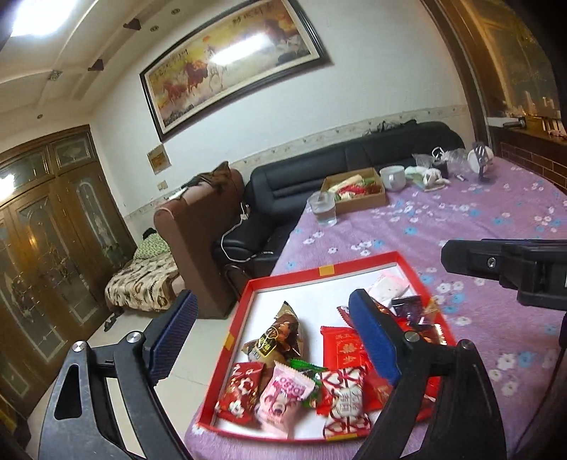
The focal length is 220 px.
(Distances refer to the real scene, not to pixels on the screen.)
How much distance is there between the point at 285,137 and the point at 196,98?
1007 mm

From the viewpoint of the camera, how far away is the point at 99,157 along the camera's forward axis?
7.909 feet

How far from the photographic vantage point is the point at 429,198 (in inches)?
18.56

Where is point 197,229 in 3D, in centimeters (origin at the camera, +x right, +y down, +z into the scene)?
(-48.9, -1.6, 137.1)

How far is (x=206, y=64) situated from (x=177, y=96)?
0.47 m

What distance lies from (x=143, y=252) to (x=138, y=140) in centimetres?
140.1

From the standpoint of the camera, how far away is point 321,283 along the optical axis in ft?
1.16

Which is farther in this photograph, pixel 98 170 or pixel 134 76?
pixel 98 170

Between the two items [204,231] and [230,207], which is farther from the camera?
[230,207]

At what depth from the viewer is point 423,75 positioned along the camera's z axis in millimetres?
1181

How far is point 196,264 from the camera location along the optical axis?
4.423 ft

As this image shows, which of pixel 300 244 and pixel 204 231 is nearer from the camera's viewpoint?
pixel 300 244

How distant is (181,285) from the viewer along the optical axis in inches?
58.00

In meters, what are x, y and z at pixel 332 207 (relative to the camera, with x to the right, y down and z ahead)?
(0.157, -0.064, 0.551)

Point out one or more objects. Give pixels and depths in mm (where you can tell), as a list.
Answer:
- tabletop (496, 354)
- cardboard box (357, 191)
- snacks (301, 386): 162 mm
- red tray (319, 275): 353 mm
- clear cup (322, 208)

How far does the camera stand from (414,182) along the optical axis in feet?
1.98

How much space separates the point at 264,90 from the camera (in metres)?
1.65

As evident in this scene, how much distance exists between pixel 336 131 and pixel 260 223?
3.315 ft
